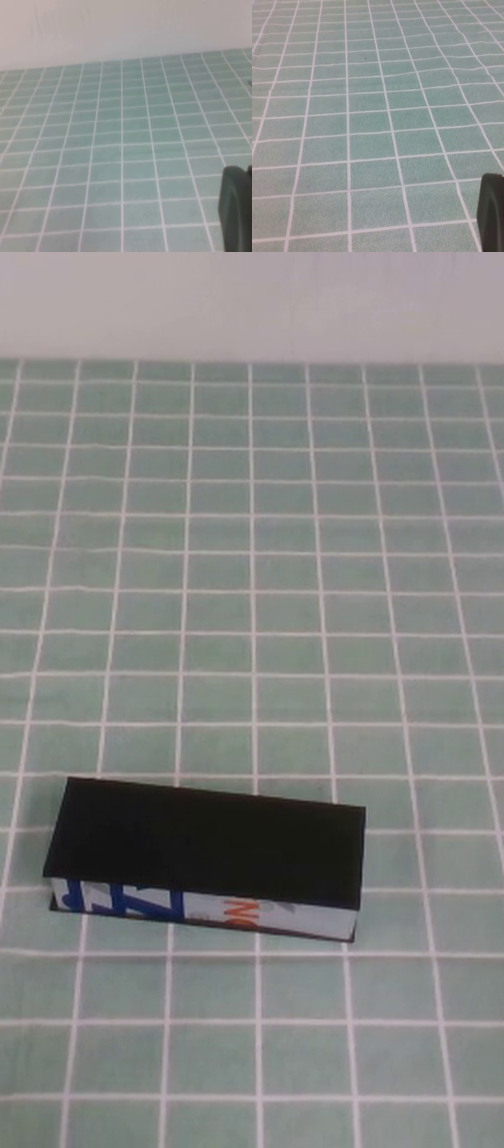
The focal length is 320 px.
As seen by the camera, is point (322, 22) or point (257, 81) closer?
point (257, 81)

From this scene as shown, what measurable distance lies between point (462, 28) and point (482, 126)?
0.859ft

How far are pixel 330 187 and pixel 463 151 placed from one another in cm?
13.2

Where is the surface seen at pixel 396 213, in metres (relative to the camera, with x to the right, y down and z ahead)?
(0.015, 0.071, 0.254)

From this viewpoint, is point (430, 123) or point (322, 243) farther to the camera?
point (430, 123)

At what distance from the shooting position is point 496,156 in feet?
0.981

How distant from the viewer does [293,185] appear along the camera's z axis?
283 mm

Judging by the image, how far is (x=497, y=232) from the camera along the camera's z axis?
0.253 feet

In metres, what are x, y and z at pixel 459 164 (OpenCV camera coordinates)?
(0.075, 0.035, 0.293)

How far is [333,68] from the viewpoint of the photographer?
445 mm

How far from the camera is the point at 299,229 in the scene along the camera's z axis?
0.247 metres

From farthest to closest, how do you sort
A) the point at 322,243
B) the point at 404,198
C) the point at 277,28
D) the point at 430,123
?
the point at 277,28
the point at 430,123
the point at 404,198
the point at 322,243

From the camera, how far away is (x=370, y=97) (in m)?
0.385

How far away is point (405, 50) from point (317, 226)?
0.313m

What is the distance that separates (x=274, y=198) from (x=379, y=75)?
0.220 metres

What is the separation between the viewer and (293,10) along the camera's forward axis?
631mm

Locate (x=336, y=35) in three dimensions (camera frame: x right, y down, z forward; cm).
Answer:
(-6.8, -14.9, 53.1)

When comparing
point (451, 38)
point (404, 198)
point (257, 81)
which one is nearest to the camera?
point (404, 198)

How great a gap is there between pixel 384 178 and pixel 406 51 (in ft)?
0.825

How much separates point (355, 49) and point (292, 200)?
0.942 feet

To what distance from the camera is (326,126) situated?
345 millimetres

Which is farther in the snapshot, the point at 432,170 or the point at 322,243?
the point at 432,170

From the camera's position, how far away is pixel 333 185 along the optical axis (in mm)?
280
